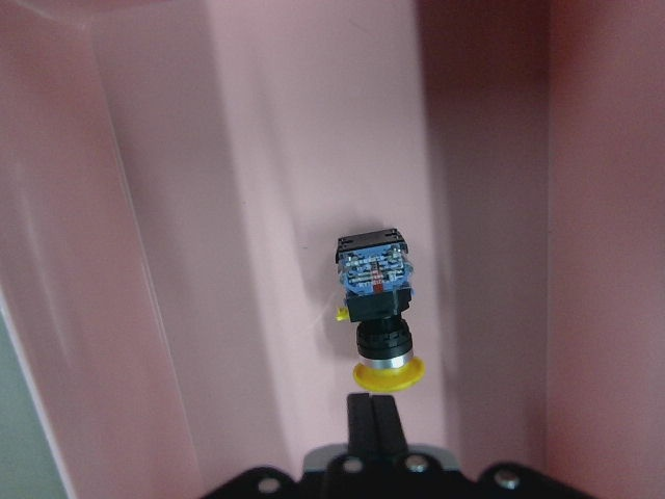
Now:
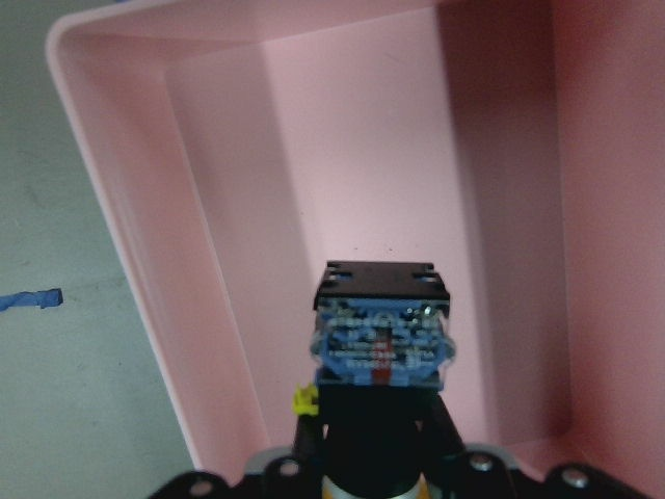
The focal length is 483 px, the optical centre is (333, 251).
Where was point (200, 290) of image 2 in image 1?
[111, 285]
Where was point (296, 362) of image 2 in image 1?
[232, 375]
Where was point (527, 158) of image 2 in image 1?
[510, 156]
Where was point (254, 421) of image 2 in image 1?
[178, 440]
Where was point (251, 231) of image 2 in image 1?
[185, 219]
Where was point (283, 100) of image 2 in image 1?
[227, 67]
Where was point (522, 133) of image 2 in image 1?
[506, 127]
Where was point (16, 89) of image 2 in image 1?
out of view
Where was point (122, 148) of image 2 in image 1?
out of view
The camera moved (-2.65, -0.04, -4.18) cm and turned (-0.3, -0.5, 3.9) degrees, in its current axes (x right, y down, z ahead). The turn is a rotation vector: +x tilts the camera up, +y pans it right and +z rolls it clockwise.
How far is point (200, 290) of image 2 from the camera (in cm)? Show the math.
In image 1: (111, 285)
Lens distortion: small
Corrected for the turn = (111, 285) rotated by (0.3, 0.5, -3.9) degrees = (119, 297)
Disparity in x = 119 - 200 = -81 px
Pixels from centre = 119 - 333 = -214 px
Depth = (focal length × move right - pixels from centre × move ahead) / disparity = (483 × (-2.65) - (-214) × (-4.18)) / (-81) = (-1279.95 - 894.52) / (-81) = -2174.47 / (-81) = 26.8 cm
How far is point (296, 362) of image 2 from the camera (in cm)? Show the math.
In image 1: (232, 375)
Lens distortion: small
Corrected for the turn = (232, 375) rotated by (0.3, 0.5, -3.9) degrees = (245, 379)
Disparity in x = 245 - 296 = -51 px
Pixels from centre = 245 - 333 = -88 px
Depth = (focal length × move right - pixels from centre × move ahead) / disparity = (483 × (-2.65) - (-88) × (-4.18)) / (-51) = (-1279.95 - 367.84) / (-51) = -1647.79 / (-51) = 32.3 cm
